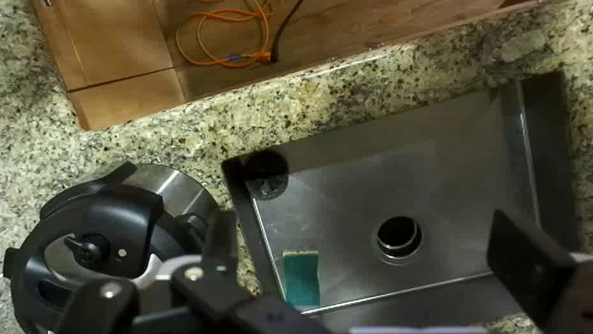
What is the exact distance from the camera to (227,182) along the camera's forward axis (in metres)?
0.727

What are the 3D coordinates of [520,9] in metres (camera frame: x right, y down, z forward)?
(0.300, -0.211, 0.650)

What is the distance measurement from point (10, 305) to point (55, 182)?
254 millimetres

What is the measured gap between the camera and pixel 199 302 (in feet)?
0.334

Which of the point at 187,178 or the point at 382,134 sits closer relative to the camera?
the point at 187,178

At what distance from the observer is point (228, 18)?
57.42 inches

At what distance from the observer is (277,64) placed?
149.0 centimetres

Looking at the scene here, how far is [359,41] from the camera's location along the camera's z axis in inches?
57.64

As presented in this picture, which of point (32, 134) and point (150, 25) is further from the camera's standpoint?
point (150, 25)

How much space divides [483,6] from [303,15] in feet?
1.757

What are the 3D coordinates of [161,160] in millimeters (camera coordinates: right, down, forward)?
(-208, -9, 715)

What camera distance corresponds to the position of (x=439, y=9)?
1437 mm

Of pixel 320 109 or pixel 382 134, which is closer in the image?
pixel 320 109

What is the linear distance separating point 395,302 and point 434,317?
0.089 m

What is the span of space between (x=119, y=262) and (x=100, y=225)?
4.5 centimetres

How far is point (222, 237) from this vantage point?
13.4 cm

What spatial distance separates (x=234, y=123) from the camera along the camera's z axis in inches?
27.40

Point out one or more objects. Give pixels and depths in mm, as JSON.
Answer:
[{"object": "sink", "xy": [442, 164], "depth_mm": 867}]
